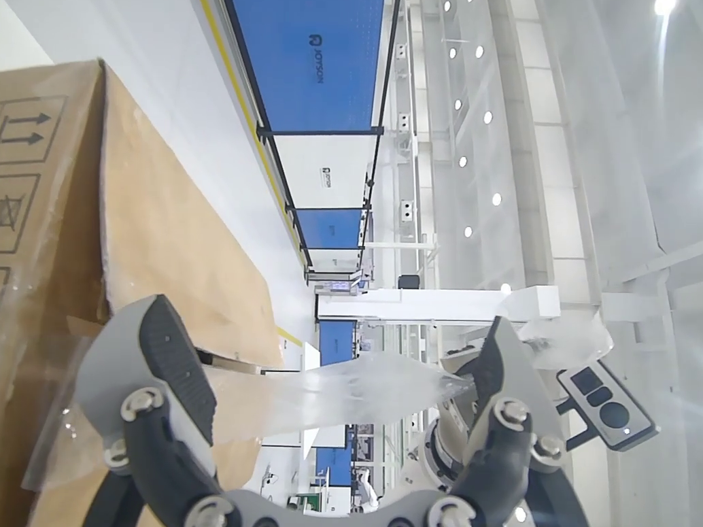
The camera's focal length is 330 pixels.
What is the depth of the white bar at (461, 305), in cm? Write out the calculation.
Real size ≈ 410.2 cm
Edges: (318, 308), (558, 303)
Apparent size = √((558 - 318)² + (308 - 303)²) = 240 px
Depth = focal length × real size / apparent size = 330 × 410.2 / 240 = 564.0 cm
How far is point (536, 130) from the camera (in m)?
5.186
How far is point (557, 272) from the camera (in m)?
5.116
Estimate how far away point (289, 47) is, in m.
2.112
